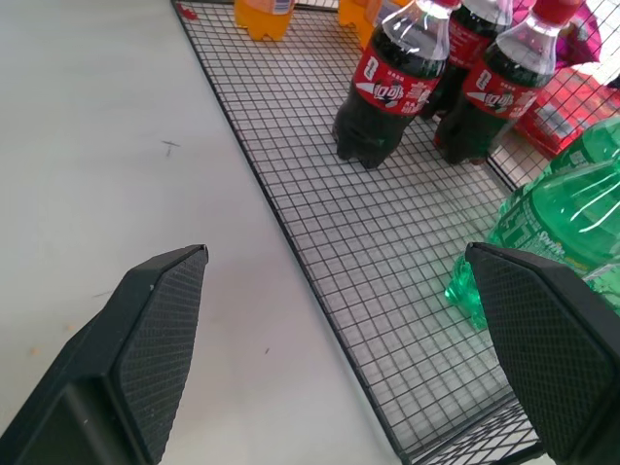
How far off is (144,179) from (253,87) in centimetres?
15.9

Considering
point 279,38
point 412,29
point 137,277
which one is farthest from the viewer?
point 279,38

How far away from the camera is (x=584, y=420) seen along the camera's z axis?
0.206ft

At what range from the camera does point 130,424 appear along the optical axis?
6.0 centimetres

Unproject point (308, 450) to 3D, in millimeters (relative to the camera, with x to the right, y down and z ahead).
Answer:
(-1, 117, 204)

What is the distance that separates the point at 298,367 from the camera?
0.750ft

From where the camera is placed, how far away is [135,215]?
253 mm

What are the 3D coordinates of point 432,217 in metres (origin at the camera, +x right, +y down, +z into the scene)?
(0.108, -0.013, 0.339)

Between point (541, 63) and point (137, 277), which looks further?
point (541, 63)

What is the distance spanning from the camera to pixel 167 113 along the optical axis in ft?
1.036

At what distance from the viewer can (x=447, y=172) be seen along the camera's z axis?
38.6 centimetres

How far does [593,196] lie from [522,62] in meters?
0.160

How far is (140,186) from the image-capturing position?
26.7 cm

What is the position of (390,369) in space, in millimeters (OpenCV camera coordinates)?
(52, 87, 244)

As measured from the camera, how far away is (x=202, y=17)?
0.421 m

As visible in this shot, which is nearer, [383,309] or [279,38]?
[383,309]

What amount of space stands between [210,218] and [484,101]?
0.831 feet

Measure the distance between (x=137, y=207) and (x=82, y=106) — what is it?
4.22 inches

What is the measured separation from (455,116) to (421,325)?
0.208 metres

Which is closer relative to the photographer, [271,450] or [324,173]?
[271,450]

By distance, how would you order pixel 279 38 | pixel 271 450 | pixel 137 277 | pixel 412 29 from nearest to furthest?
pixel 137 277 → pixel 271 450 → pixel 412 29 → pixel 279 38

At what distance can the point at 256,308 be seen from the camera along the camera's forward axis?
241 millimetres

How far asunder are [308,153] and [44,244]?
209 millimetres
